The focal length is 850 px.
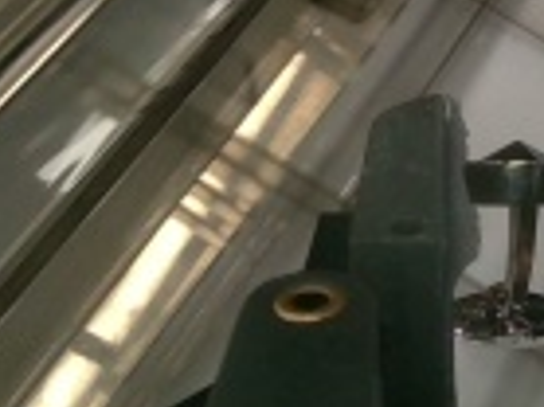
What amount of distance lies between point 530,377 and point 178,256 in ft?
0.26

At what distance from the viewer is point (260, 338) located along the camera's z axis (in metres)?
0.07

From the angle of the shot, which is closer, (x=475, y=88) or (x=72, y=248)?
(x=72, y=248)

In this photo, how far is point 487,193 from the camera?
0.09 m

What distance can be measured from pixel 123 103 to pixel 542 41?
0.13 m

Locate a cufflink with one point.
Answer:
[510, 248]

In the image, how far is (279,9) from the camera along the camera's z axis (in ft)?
0.49

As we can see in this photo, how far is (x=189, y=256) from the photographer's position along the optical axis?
0.19 m

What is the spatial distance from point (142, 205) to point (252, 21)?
0.115 feet

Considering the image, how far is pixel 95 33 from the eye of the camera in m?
0.11

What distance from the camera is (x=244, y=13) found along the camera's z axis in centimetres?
13.9

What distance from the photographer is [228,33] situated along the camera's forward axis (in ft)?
0.46

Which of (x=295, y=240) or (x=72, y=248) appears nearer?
(x=72, y=248)

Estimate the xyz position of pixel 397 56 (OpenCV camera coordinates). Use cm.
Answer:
(3.1, -3.6, 20.8)

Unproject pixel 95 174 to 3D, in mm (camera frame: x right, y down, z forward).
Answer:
(-24, -5, 128)

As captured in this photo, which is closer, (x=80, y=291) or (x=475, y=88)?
(x=80, y=291)

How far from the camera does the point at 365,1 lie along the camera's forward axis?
15.4cm

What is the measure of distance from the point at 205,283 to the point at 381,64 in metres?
0.07
